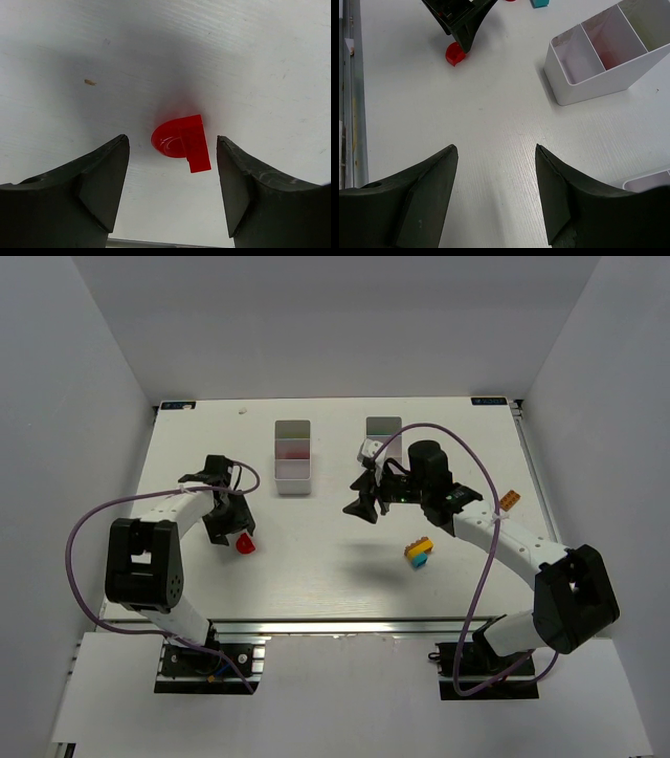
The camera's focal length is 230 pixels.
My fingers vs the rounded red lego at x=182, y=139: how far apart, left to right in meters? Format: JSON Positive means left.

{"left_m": -0.006}

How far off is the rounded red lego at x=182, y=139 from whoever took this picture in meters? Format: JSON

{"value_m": 0.146}

